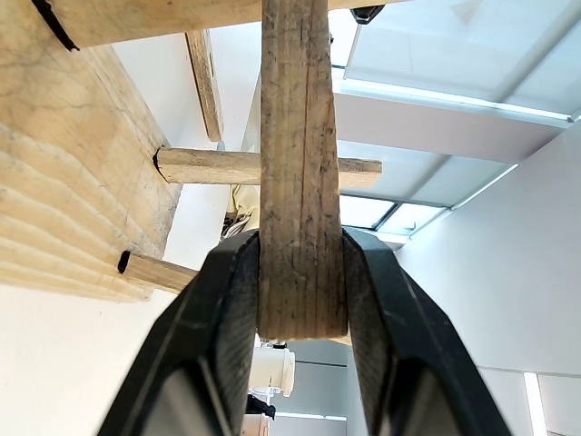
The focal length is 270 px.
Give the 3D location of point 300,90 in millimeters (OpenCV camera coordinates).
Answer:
(2, -53, 106)

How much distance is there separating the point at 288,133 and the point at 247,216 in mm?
609

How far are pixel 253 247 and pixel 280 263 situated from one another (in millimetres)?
11

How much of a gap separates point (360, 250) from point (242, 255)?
3.2cm

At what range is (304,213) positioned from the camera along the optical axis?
0.09 m

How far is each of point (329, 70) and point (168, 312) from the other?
10.1 cm

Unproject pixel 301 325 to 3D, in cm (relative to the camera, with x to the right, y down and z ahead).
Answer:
(0.2, 3.1, 8.6)

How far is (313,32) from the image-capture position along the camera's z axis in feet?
0.36

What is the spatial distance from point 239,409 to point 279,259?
1.66 inches

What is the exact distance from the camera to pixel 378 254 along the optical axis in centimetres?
7.2

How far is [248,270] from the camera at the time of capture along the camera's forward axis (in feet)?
0.26

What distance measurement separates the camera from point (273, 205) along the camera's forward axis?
0.310 feet

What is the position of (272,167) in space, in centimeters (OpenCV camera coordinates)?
(-0.8, -2.2, 9.9)

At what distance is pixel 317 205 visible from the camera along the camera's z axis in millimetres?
95

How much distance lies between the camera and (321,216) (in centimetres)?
9.3

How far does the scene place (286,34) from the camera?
0.357ft

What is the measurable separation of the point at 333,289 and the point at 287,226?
2.6 cm

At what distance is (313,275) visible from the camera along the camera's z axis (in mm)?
89
